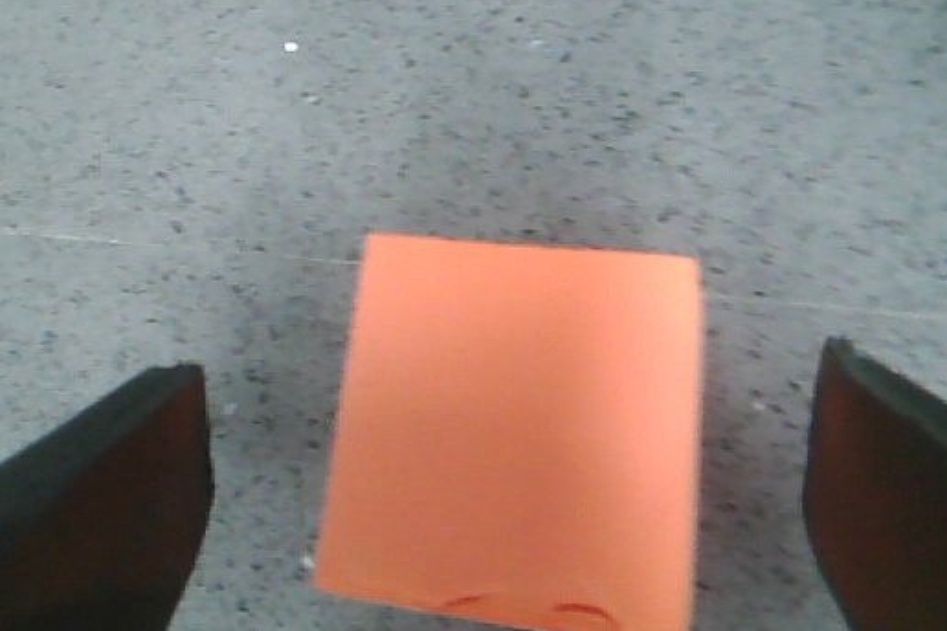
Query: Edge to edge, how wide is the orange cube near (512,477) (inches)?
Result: 2.4 inches
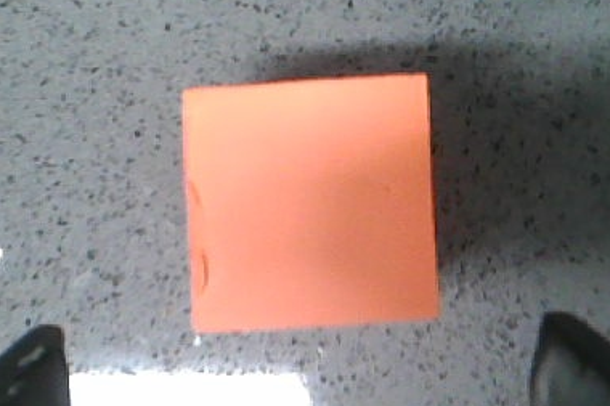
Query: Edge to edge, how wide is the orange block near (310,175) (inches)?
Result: 2.4 inches
